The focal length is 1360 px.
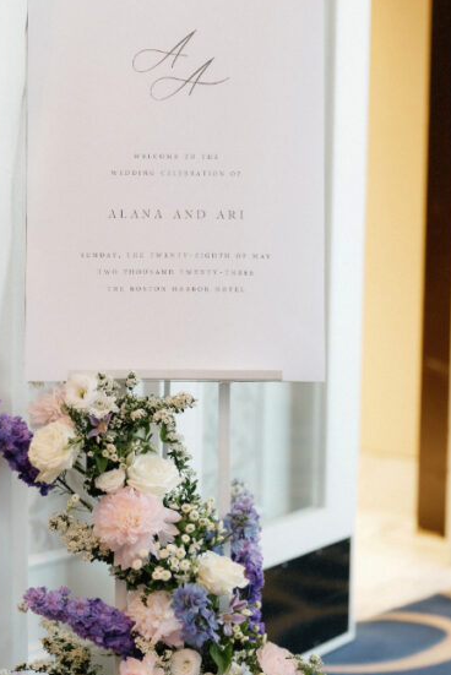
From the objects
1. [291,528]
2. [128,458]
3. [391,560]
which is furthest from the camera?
[391,560]

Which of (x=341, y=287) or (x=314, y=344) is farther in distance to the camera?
(x=341, y=287)

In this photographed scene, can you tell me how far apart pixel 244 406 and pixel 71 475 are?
0.58m

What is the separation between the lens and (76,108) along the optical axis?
209 centimetres

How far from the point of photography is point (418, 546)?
14.4 ft

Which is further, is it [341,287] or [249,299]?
[341,287]

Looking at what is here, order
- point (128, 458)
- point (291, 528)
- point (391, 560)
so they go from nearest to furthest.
point (128, 458), point (291, 528), point (391, 560)

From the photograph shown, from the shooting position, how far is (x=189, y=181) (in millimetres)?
2098

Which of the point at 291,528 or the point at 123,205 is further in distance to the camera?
the point at 291,528

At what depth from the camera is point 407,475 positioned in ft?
16.0

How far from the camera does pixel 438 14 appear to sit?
166 inches

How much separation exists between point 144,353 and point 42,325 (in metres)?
0.16

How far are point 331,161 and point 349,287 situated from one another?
0.30 meters

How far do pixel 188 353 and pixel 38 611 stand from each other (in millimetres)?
454

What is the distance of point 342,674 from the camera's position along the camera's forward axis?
314 centimetres

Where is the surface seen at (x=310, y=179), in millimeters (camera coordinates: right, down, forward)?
(132, -246, 2144)

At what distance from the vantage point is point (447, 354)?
14.4 feet

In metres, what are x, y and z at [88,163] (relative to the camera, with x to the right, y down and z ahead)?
(-0.21, -0.27, 2.09)

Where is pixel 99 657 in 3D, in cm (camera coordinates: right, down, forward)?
(-25, 65, 274)

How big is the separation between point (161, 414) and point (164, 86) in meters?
0.50

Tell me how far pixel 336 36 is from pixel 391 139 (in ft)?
5.51

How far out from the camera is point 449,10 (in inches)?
165

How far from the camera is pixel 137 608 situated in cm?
202
